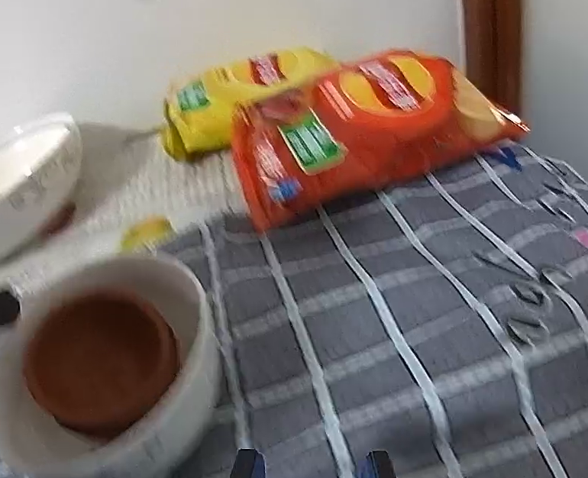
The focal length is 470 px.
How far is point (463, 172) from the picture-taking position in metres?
0.326

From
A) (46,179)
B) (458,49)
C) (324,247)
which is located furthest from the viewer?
(458,49)

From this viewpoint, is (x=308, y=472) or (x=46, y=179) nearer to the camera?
(x=308, y=472)

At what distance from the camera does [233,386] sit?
22.3cm

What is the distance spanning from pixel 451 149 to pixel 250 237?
0.148 metres

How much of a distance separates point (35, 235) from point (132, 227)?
11.3 cm

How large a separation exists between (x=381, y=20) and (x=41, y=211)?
405 millimetres

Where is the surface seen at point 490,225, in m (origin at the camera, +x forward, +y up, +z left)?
(0.276, 0.012, -0.121)

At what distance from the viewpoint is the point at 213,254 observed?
11.70 inches

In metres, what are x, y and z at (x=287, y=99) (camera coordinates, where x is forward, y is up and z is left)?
(0.320, 0.098, 0.005)

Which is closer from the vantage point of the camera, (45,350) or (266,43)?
(45,350)

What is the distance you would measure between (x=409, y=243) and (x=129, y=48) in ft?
1.209

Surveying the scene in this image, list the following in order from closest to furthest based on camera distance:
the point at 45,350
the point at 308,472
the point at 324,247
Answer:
the point at 308,472 < the point at 45,350 < the point at 324,247

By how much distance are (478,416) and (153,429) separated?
132 millimetres

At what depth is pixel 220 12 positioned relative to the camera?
0.460m

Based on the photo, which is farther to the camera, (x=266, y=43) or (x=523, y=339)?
(x=266, y=43)

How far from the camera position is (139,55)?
46.4 cm

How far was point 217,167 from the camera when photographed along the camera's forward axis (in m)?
0.398

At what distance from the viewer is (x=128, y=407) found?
0.180m

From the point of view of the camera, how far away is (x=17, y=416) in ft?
0.608

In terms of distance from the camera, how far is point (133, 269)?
0.230 meters

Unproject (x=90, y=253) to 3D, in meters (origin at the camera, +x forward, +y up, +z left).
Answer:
(0.333, -0.005, 0.153)

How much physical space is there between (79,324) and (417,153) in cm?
22.8
